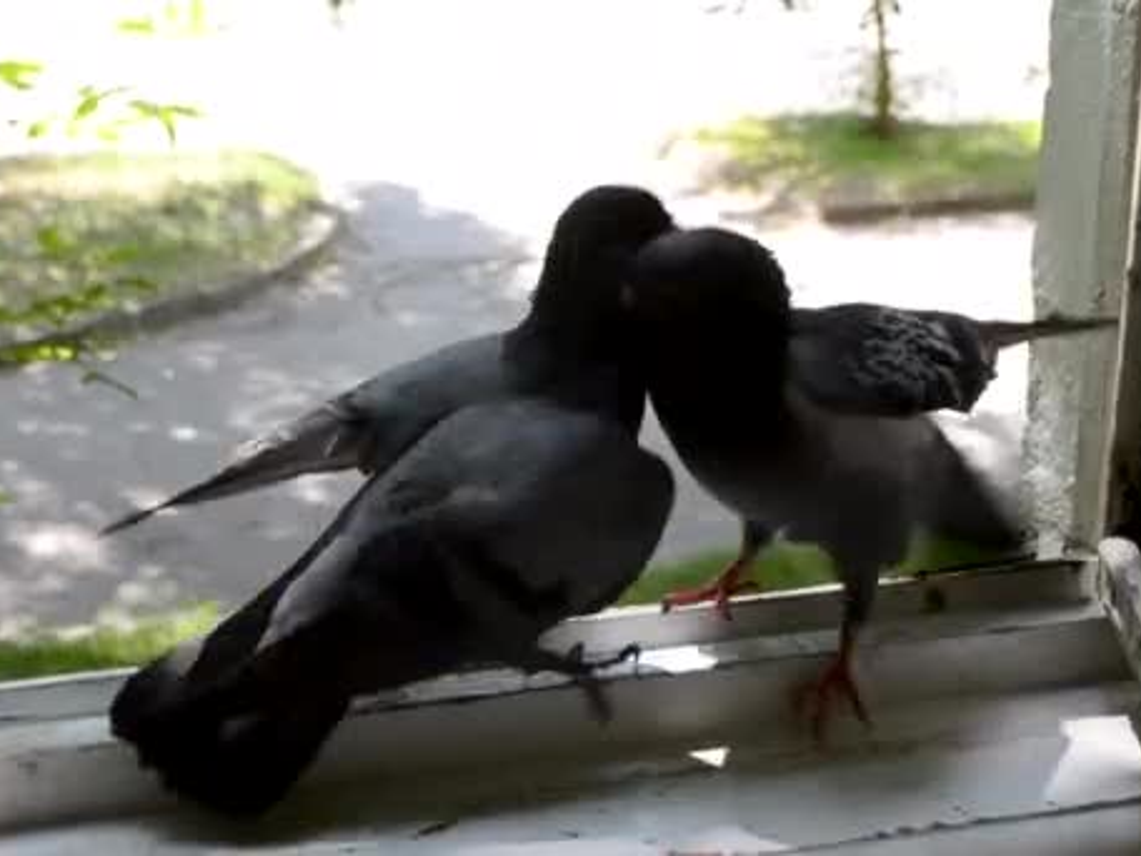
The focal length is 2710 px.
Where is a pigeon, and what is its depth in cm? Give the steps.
Position in the image: (471, 361)
Endpoints: (101, 531), (671, 226)
Size in the image = √((671 − 101)² + (531 − 226)²) = 646 px
Real size ≈ 27.0 cm
Distance from the camera = focal length × real size ÷ size in the image = 2710 × 27.0 ÷ 646 = 113.3 cm
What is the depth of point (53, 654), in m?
1.173
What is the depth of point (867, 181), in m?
1.196
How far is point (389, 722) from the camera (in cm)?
110.4
